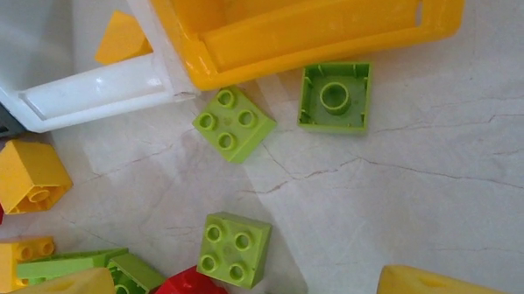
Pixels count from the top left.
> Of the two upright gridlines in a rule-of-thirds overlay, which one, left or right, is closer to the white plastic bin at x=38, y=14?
Left
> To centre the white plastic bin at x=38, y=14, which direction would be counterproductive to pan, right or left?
Right
